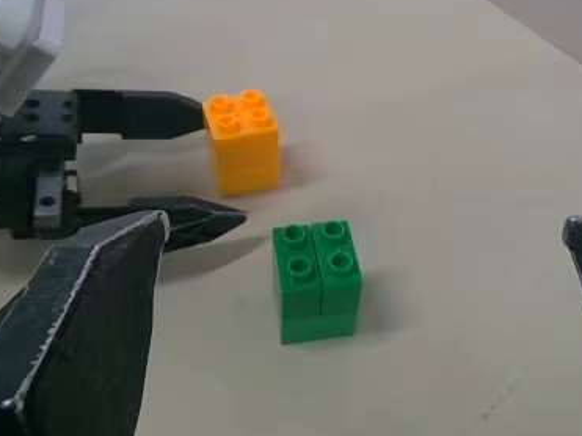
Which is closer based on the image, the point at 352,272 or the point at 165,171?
the point at 352,272

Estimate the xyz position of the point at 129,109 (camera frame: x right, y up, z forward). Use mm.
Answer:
(-79, 54, 307)

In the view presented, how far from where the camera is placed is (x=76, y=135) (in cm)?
26.1

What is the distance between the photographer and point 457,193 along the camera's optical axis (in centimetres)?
30.7

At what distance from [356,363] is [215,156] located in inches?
4.39

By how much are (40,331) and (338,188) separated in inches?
9.89

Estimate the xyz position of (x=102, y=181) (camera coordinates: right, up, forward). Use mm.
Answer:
(-93, 19, 315)

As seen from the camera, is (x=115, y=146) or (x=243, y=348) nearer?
(x=243, y=348)

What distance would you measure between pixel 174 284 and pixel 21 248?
7.3cm

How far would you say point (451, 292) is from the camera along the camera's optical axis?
268 mm

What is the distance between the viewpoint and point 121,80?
0.367m

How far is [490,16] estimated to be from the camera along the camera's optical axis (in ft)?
1.387

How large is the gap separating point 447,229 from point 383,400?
0.299ft

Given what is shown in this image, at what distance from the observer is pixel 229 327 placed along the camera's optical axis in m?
0.260

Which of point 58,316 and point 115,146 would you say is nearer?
point 58,316

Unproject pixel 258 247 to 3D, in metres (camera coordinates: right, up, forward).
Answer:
(-0.014, -0.013, 0.287)

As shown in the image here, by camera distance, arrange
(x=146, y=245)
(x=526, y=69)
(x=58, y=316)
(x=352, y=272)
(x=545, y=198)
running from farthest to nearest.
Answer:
(x=526, y=69)
(x=545, y=198)
(x=352, y=272)
(x=146, y=245)
(x=58, y=316)

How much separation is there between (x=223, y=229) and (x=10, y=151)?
0.299 feet

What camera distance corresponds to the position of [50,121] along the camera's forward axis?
262mm

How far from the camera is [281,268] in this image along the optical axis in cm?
23.7

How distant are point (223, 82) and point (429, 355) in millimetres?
202

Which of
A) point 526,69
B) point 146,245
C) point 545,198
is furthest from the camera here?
point 526,69

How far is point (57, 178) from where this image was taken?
251mm
